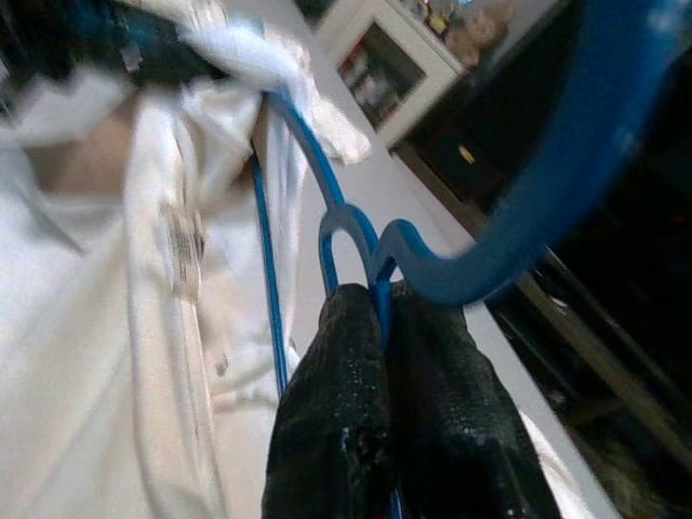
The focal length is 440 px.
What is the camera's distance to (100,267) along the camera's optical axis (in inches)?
11.11

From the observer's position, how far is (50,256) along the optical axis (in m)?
0.266

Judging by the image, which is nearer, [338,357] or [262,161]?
[338,357]

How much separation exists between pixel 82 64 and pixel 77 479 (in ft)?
0.650

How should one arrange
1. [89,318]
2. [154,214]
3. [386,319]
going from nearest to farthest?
[386,319], [154,214], [89,318]

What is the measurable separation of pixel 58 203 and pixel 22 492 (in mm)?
167

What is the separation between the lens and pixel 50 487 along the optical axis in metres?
0.199

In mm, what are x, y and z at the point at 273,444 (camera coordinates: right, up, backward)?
(-10, -28, -63)

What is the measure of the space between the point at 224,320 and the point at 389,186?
0.584 m

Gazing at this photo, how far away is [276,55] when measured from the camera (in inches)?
7.44

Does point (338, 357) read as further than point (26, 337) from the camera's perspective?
No

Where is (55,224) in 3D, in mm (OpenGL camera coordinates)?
(-182, 18, -279)

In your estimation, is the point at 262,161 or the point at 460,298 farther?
the point at 262,161

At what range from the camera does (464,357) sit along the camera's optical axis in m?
0.065

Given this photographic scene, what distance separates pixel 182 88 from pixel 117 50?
1.29 inches

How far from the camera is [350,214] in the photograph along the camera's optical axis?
0.109 metres

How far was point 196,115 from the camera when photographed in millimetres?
195

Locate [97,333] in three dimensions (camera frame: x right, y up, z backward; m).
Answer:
(-0.143, -0.047, -0.257)

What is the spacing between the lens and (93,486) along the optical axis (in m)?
0.210

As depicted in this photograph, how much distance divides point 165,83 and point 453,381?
205 millimetres

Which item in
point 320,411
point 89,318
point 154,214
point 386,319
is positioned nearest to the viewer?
point 320,411

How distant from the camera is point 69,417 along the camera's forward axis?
0.723 ft

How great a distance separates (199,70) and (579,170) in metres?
0.190
